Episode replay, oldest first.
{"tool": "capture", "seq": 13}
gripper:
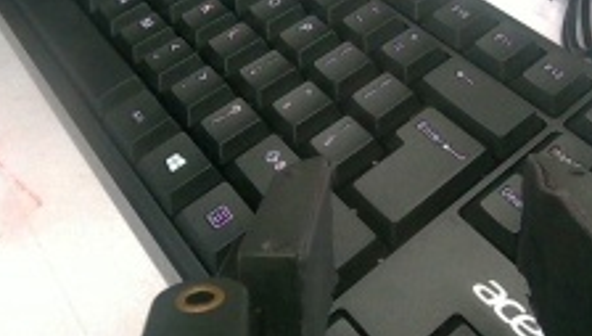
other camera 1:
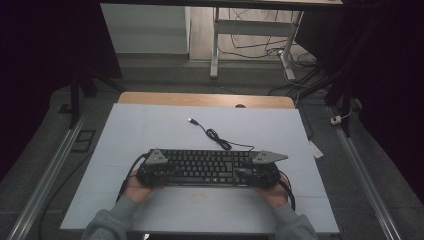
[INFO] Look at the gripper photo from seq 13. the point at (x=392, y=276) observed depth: 13.4 cm.
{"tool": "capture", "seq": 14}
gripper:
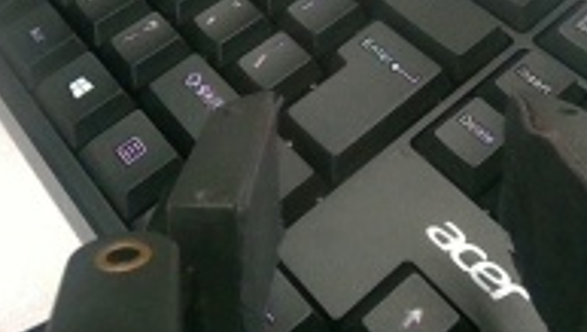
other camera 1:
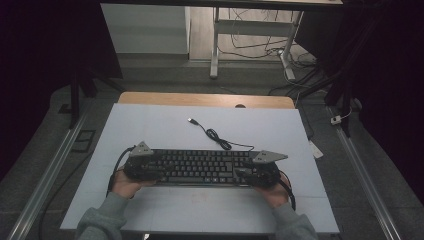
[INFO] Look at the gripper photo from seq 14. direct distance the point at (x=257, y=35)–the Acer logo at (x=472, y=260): 7.4 cm.
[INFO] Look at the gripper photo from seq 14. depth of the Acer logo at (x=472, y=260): 12.8 cm.
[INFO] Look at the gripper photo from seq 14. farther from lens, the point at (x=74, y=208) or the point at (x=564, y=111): The point at (x=74, y=208).
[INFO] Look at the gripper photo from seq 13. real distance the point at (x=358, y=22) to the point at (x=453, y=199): 7.0 cm.
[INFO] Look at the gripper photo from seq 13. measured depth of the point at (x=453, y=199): 14.3 cm.
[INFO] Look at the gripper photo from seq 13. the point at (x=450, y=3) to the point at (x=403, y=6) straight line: 1.6 cm.
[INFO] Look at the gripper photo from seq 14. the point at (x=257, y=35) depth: 16.1 cm.
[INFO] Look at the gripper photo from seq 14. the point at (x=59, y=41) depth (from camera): 16.7 cm.
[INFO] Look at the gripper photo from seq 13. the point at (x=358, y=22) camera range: 18.3 cm.
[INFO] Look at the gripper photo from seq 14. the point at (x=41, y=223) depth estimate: 16.3 cm.
